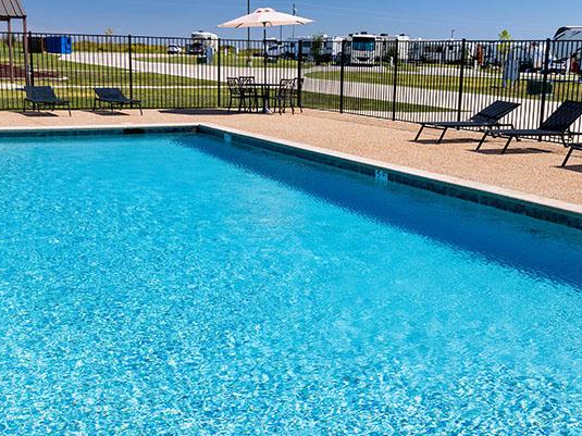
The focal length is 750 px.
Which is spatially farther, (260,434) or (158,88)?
(158,88)

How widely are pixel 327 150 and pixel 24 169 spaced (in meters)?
4.50

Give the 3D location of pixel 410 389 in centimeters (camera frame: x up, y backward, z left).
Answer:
(-97, -416, -68)

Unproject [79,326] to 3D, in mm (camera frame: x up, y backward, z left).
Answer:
(-733, -5116, 1410)

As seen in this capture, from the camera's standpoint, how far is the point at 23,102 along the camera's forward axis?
60.7ft

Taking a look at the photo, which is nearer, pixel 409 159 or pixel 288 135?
pixel 409 159

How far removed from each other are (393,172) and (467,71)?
40654 mm

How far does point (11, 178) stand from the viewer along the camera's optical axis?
10587 mm

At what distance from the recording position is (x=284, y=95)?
18.3m

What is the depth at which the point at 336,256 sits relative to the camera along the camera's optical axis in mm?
6991

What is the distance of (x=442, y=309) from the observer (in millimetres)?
5516

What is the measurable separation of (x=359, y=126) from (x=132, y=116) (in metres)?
4.96

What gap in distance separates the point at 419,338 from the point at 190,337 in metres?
1.51

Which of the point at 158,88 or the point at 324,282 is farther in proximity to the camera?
the point at 158,88

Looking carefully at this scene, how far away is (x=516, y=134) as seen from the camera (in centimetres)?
1197

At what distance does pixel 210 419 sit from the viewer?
383cm

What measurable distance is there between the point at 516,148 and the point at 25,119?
980 cm

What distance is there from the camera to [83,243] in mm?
7316

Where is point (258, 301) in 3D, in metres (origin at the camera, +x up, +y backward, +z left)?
(-0.63, -5.67, 0.24)

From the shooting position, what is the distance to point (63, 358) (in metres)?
4.60

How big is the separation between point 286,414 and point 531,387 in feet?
4.70

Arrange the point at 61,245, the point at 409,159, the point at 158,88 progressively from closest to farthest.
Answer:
the point at 61,245, the point at 409,159, the point at 158,88

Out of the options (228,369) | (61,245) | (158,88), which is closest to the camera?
(228,369)
